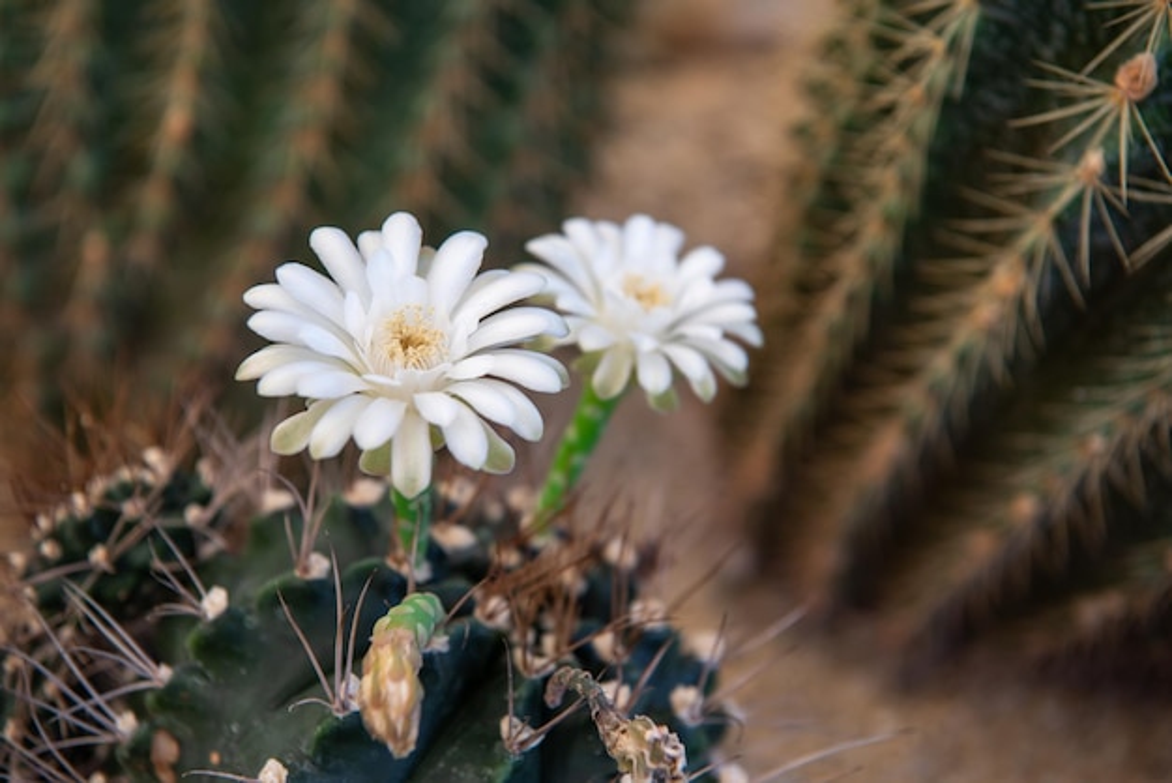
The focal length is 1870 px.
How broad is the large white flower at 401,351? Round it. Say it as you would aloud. five centimetres
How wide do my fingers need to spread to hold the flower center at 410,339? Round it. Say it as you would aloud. one centimetre
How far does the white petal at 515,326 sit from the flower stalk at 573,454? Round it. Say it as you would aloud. six centimetres
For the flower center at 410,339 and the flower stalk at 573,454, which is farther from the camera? the flower stalk
